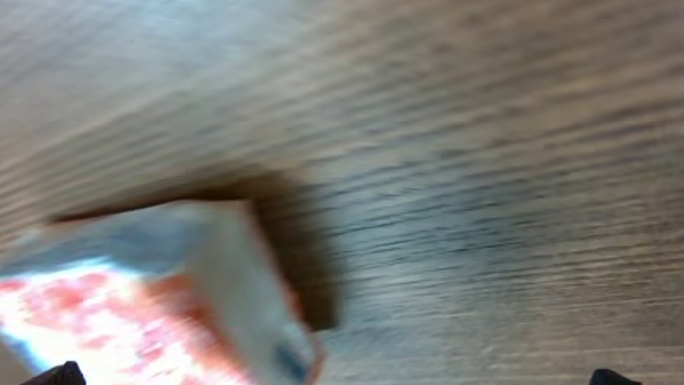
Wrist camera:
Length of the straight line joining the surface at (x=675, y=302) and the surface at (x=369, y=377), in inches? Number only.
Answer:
3
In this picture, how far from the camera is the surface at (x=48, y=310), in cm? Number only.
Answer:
12
